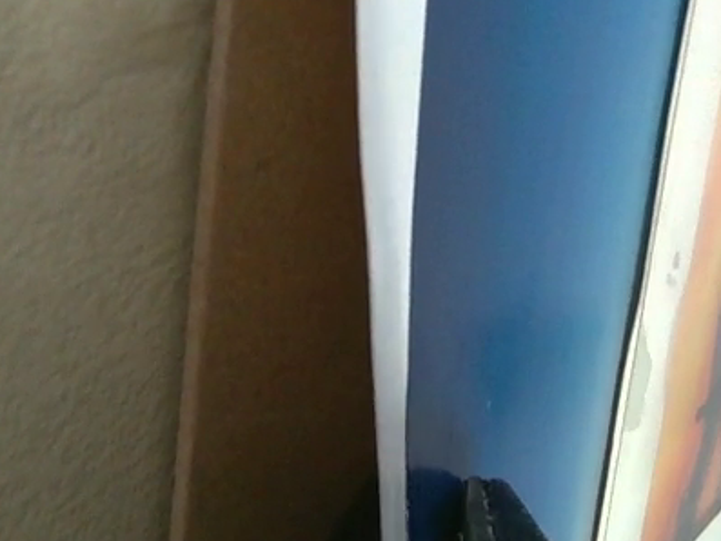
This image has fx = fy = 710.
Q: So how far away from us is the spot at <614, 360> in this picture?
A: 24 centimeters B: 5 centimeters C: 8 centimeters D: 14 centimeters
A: D
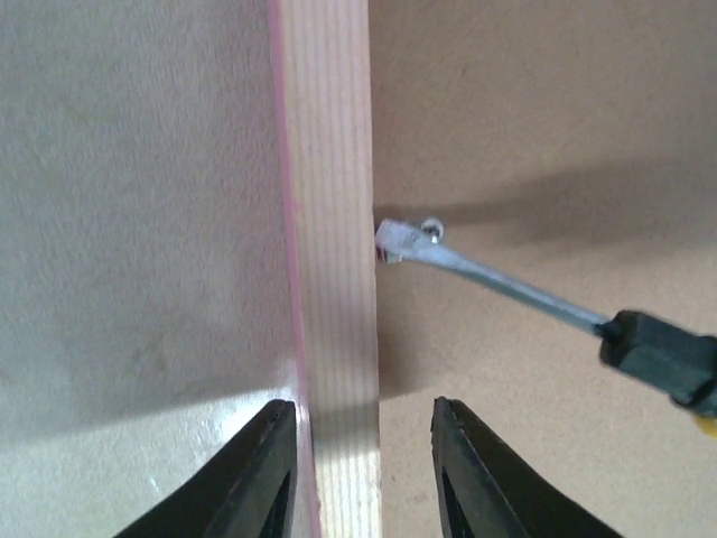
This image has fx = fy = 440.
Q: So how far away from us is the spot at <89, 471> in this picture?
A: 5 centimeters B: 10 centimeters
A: B
